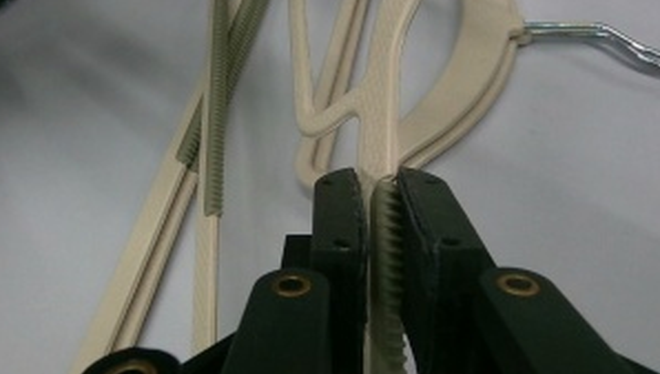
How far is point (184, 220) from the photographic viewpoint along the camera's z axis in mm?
190

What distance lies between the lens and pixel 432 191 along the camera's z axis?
3.67 inches

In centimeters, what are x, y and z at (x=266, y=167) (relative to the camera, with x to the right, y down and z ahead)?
(-2.5, -0.8, 19.1)

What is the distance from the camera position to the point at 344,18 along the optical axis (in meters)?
0.21

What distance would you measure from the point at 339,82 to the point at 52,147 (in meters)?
0.14

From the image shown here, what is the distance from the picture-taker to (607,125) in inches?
6.42

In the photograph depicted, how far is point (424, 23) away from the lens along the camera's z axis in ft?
0.67

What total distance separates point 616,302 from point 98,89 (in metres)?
0.24

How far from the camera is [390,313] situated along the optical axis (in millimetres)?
88

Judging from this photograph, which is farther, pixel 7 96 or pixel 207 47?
pixel 7 96

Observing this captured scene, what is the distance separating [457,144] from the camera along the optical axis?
174 mm

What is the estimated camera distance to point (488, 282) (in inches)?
2.74

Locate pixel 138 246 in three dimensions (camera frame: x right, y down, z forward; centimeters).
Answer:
(-7.4, 2.3, 18.8)

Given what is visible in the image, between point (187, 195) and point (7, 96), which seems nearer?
point (187, 195)

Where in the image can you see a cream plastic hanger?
[384, 102]

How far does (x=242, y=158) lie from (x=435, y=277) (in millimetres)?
136

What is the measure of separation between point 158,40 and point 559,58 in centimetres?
18.6

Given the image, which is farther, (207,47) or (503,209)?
(207,47)
